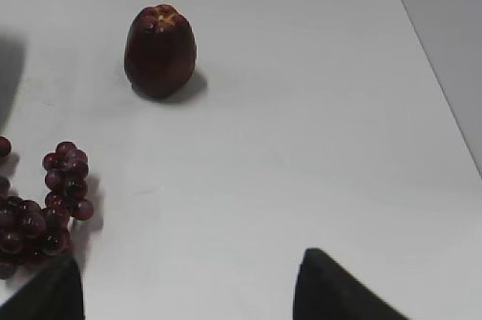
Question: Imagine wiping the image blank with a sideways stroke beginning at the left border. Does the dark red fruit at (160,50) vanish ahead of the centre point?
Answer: yes

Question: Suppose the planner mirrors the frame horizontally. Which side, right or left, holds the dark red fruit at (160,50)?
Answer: right

